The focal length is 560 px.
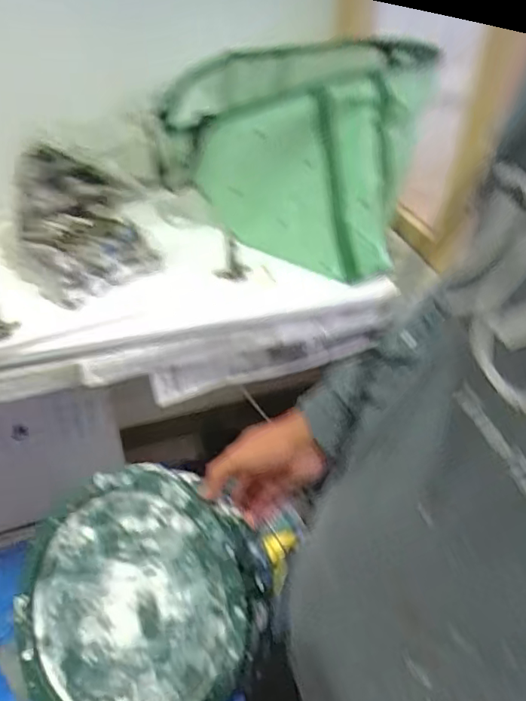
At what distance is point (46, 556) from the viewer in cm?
71.8

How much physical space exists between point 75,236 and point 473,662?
893 mm

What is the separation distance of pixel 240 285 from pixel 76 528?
0.479m

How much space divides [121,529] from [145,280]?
1.423 ft

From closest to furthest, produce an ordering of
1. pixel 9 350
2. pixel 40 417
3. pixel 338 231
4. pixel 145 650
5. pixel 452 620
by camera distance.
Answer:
pixel 452 620
pixel 145 650
pixel 9 350
pixel 338 231
pixel 40 417

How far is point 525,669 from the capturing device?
212 millimetres

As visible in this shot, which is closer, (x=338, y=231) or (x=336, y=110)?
(x=336, y=110)

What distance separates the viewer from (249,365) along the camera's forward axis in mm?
997

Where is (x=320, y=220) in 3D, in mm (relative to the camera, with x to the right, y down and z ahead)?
(114, -258, 1117)

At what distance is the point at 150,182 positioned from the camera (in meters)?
1.117

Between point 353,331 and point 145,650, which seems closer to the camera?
point 145,650

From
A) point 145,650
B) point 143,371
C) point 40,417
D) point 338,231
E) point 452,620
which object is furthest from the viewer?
point 40,417

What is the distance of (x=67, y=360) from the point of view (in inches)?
33.91

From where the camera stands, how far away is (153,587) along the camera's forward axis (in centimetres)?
65.9

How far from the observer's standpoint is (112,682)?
64.7cm

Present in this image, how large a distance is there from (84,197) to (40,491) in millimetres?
926

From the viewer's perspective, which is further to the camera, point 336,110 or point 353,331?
point 353,331

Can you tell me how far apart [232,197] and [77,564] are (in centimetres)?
68.4

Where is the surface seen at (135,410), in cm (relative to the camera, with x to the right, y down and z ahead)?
(-36.1, 16.9, 159.0)

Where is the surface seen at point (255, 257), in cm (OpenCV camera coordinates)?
(-1.4, -16.2, 98.0)

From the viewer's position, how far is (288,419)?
60.8 cm

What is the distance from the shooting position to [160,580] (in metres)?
0.657

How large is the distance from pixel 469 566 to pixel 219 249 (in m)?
0.799
